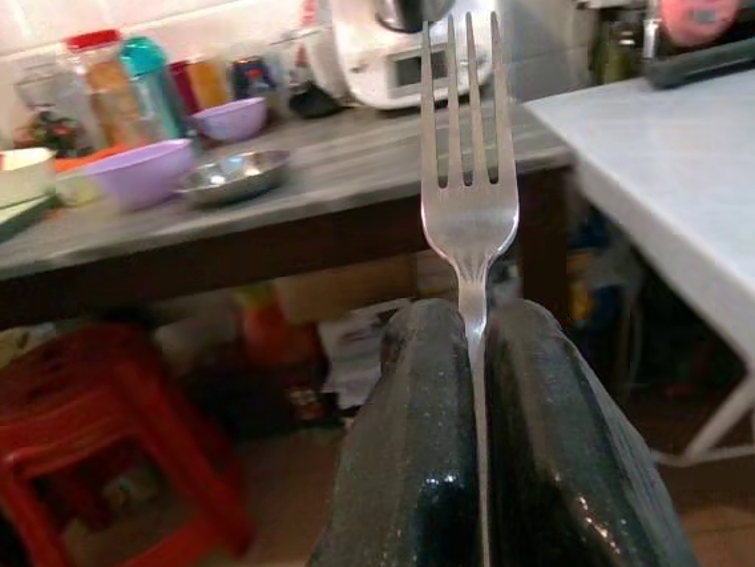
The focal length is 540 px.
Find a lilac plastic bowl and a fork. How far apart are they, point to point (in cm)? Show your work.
Lilac plastic bowl: at (161, 159), depth ≈ 69.1 cm
Fork: at (468, 218), depth ≈ 12.2 cm
Difference in the image plane ≈ 37.0 cm
Depth difference = 69.1 − 12.2 = 56.9 cm
Distance = √(difference in the image plane² + depth difference²) = √(37.0² + 56.9²) = 67.9 cm
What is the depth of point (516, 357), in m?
0.075
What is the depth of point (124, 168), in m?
0.674
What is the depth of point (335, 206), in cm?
58.2
